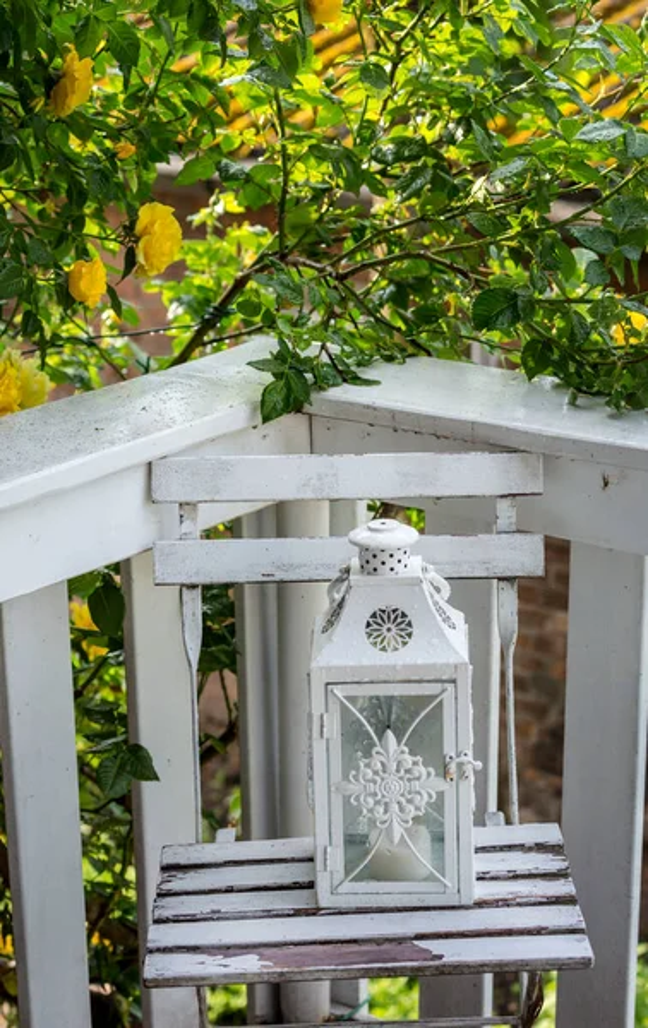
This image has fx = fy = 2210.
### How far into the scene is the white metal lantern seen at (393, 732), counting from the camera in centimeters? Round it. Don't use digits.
two hundred thirteen centimetres

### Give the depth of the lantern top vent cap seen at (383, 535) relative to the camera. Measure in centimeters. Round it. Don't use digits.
two hundred ten centimetres

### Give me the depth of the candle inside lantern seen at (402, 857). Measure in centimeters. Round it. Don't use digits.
two hundred fifteen centimetres

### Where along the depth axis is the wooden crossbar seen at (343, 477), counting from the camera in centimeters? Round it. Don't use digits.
two hundred twenty-eight centimetres

